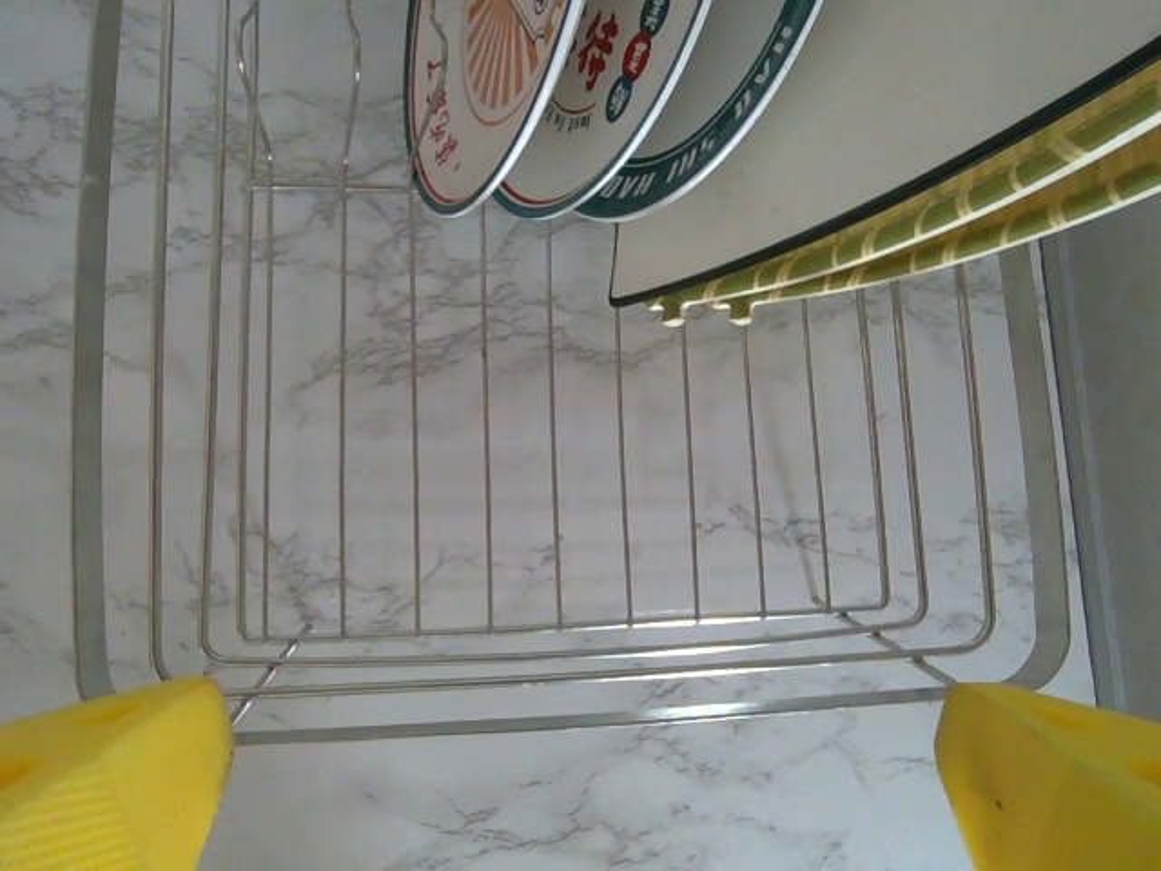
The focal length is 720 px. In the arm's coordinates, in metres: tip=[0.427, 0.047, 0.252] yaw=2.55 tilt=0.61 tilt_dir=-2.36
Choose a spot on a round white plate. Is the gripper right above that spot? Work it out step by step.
Round white plate: pixel (635, 44)
Spot straight below the gripper: (515, 607)
Error right in the picture ≈ 0.034 m
Error up in the picture ≈ 0.200 m
Picture right, in the arm's axes = (cos(yaw), sin(yaw)) = (cos(2.55), sin(2.55)) = (-0.830, 0.558)
Picture up, in the arm's axes = (-sin(yaw), cos(yaw)) = (-0.558, -0.830)
Move = error right · picture right + error up · picture up = 0.034 · (-0.830, 0.558) + 0.200 · (-0.558, -0.830) = (-0.140, -0.147) m
Goal = tip + move = (0.427, 0.047) + (-0.140, -0.147) = (0.287, -0.100) m
Distance to move = √((-0.140)² + (-0.147)²) = 0.203 m
Lined up (within 0.02 m)? 0.203 ≥ 0.02, so no
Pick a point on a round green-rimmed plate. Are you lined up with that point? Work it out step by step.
Round green-rimmed plate: pixel (748, 46)
Spot straight below the gripper: (515, 607)
Error right in the picture ≈ 0.070 m
Error up in the picture ≈ 0.194 m
Picture right, in the arm's axes = (cos(yaw), sin(yaw)) = (cos(2.55), sin(2.55)) = (-0.830, 0.558)
Picture up, in the arm's axes = (-sin(yaw), cos(yaw)) = (-0.558, -0.830)
Move = error right · picture right + error up · picture up = 0.070 · (-0.830, 0.558) + 0.194 · (-0.558, -0.830) = (-0.166, -0.122) m
Goal = tip + move = (0.427, 0.047) + (-0.166, -0.122) = (0.261, -0.075) m
Distance to move = √((-0.166)² + (-0.122)²) = 0.206 m
Lined up (within 0.02 m)? 0.206 ≥ 0.02, so no
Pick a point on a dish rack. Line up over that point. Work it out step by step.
Dish rack: pixel (448, 498)
Spot straight below the gripper: (515, 607)
Error right in the picture ≈ -0.031 m
Error up in the picture ≈ 0.050 m
Picture right, in the arm's axes = (cos(yaw), sin(yaw)) = (cos(2.55), sin(2.55)) = (-0.830, 0.558)
Picture up, in the arm's axes = (-sin(yaw), cos(yaw)) = (-0.558, -0.830)
Move = error right · picture right + error up · picture up = -0.031 · (-0.830, 0.558) + 0.050 · (-0.558, -0.830) = (-0.002, -0.059) m
Goal = tip + move = (0.427, 0.047) + (-0.002, -0.059) = (0.425, -0.012) m
Distance to move = √((-0.002)² + (-0.059)²) = 0.059 m
Already lined up (within 0.02 m)? 0.059 ≥ 0.02, so no
